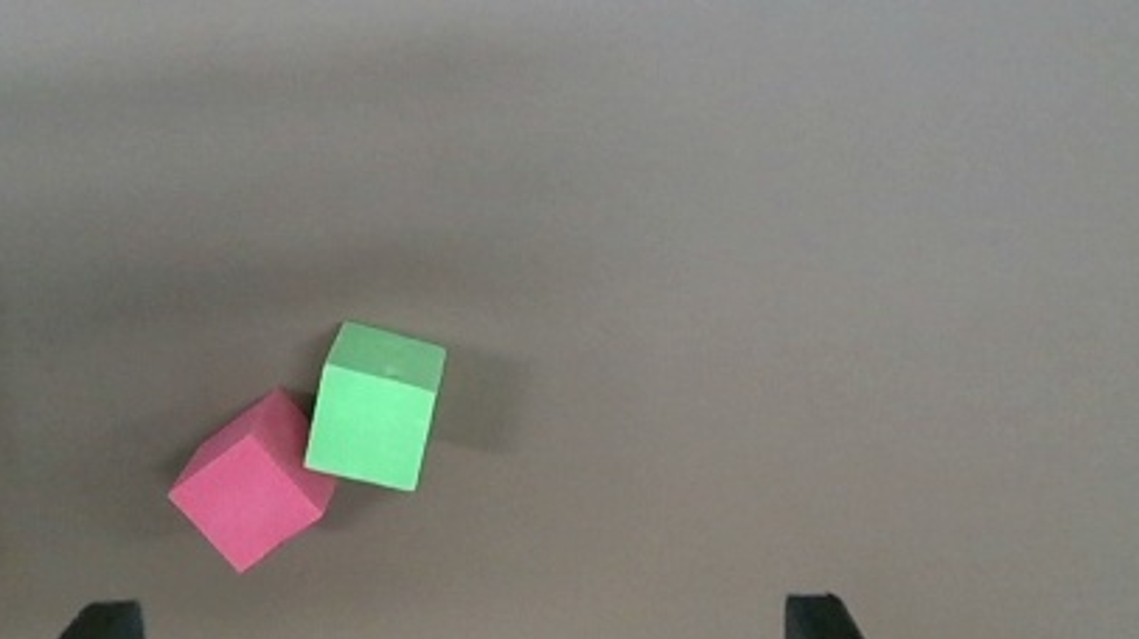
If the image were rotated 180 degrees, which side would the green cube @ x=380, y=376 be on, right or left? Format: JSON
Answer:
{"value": "right"}
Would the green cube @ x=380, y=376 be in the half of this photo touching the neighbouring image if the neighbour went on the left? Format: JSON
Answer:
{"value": "yes"}
